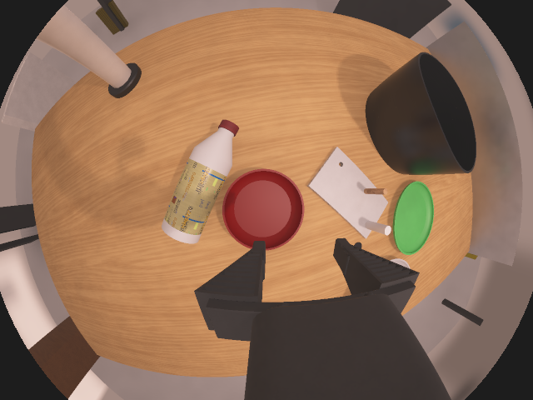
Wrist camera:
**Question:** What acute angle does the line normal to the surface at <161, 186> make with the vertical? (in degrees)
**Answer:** 0 degrees

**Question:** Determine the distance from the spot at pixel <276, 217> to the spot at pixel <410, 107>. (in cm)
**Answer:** 29 centimetres

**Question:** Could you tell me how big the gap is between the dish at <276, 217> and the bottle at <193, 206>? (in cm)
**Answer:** 1 centimetre

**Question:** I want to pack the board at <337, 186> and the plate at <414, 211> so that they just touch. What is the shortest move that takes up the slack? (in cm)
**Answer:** 2 centimetres

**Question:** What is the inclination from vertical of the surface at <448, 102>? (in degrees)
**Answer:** 1 degree

